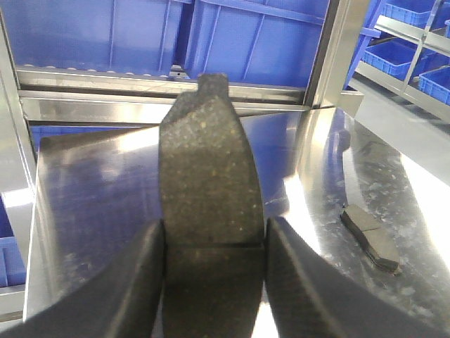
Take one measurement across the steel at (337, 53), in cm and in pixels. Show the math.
Actual size ≈ 7.5 cm
Edges: (319, 48), (352, 57)
Size in pixels = √((352 - 319)² + (57 - 48)²) = 34 px
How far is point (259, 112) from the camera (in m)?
0.750
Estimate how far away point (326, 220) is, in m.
0.477
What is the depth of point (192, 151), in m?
0.109
